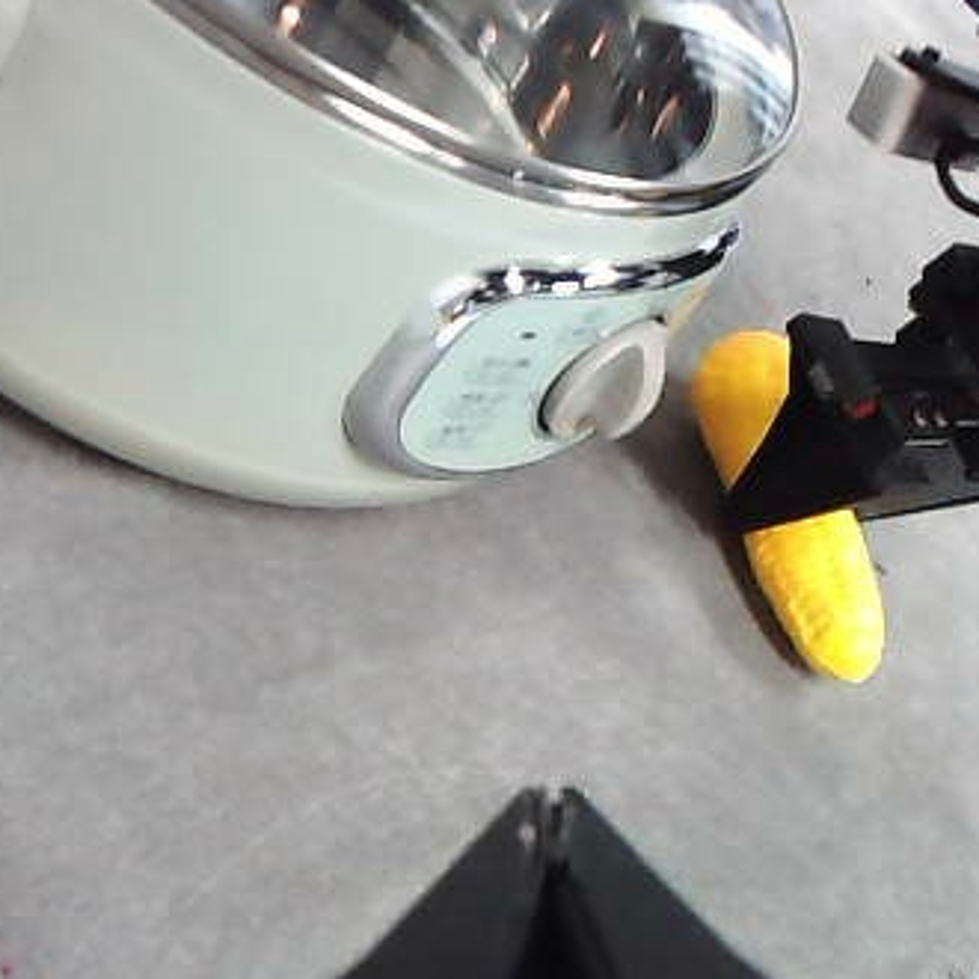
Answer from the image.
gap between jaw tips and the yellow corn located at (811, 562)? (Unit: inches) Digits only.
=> 13.4
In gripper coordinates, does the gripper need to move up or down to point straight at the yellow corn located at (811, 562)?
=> down
